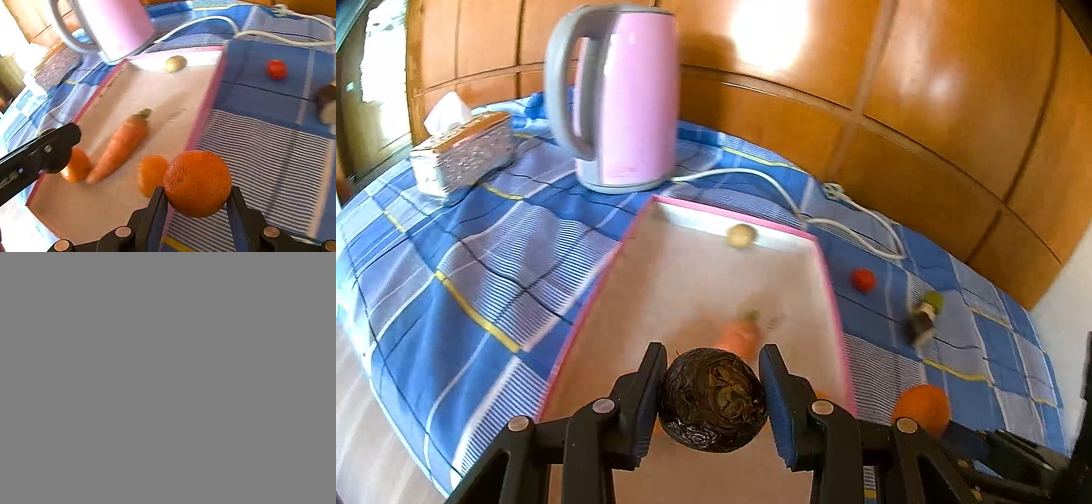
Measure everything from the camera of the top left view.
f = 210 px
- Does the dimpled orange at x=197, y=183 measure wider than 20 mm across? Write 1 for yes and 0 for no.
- 1
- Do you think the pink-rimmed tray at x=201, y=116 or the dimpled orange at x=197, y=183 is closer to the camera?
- It's the dimpled orange.
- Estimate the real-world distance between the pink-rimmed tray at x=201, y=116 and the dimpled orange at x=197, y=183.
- I get 120 mm.
